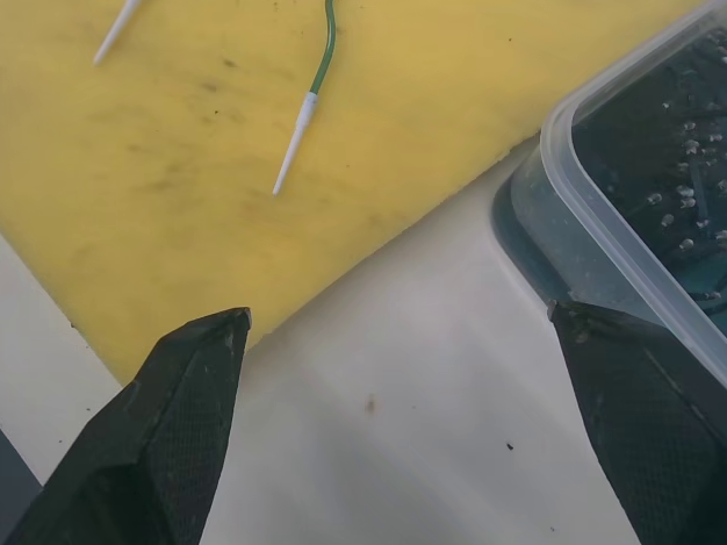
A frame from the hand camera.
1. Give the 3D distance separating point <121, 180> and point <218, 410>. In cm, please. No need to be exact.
11
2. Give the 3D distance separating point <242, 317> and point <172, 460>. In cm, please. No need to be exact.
4
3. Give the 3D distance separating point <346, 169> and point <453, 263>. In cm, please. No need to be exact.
6
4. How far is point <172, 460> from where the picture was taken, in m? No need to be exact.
0.06
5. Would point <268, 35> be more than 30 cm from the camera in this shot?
nope
